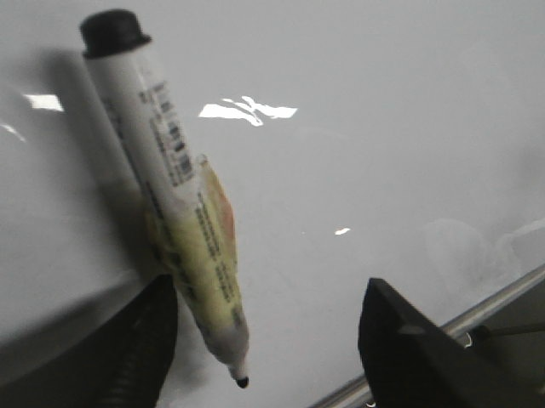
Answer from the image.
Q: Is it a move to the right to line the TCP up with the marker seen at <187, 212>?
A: no
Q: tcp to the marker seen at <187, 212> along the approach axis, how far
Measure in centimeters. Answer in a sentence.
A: The forward offset of the marker seen at <187, 212> from the gripper's fingertips along the tool axis is 0.5 cm.
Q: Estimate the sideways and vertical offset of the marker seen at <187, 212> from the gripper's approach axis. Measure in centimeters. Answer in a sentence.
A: To center the marker seen at <187, 212> on the tool axis, the gripper moves 2.2 cm to the left and 2.6 cm up.
